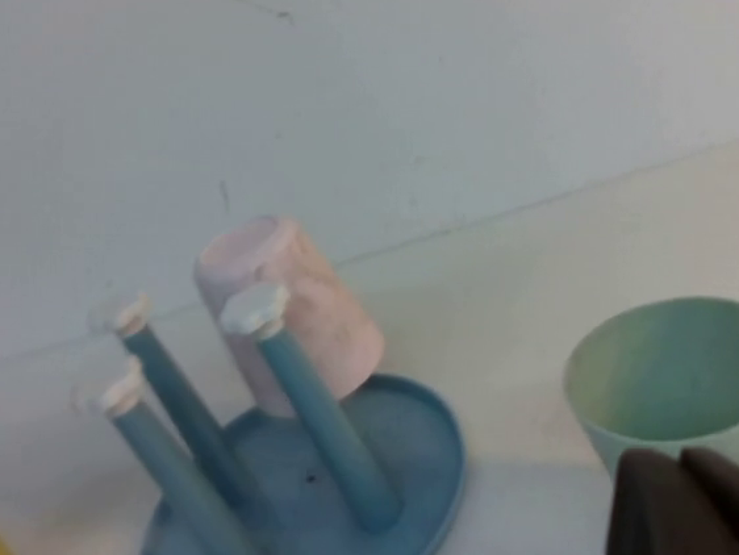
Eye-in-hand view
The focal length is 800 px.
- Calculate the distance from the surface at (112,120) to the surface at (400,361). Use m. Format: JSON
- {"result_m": 0.301}
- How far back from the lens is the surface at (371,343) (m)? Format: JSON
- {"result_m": 0.408}
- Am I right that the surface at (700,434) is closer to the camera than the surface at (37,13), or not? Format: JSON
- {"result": true}
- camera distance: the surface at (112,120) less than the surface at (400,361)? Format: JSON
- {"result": false}
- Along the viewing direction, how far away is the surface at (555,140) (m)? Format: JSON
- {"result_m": 0.595}
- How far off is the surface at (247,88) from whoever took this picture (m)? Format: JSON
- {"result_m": 0.598}
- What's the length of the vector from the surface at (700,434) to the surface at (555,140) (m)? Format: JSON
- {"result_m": 0.310}
